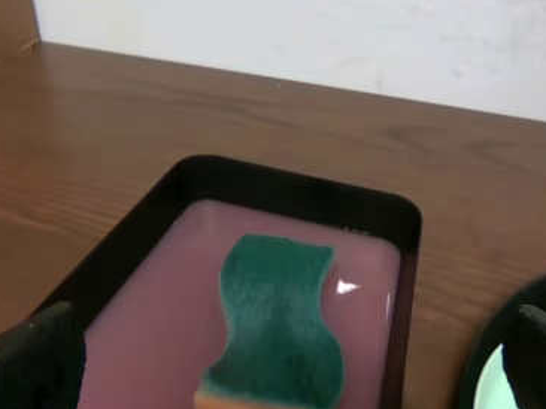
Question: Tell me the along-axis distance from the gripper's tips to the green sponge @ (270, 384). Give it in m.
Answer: Roughly 0.091 m

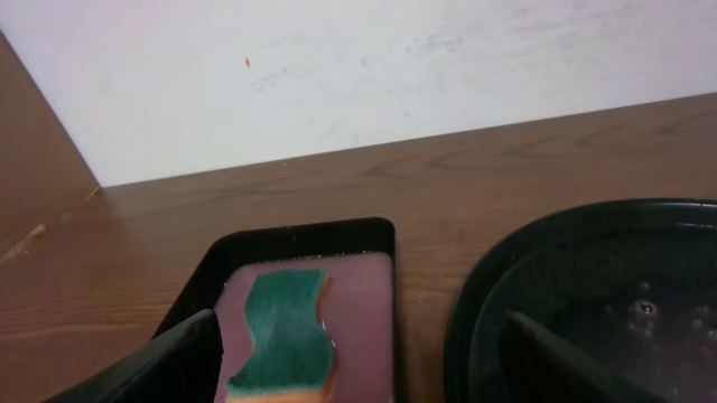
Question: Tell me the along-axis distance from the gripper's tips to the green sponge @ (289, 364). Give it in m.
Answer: Roughly 0.102 m

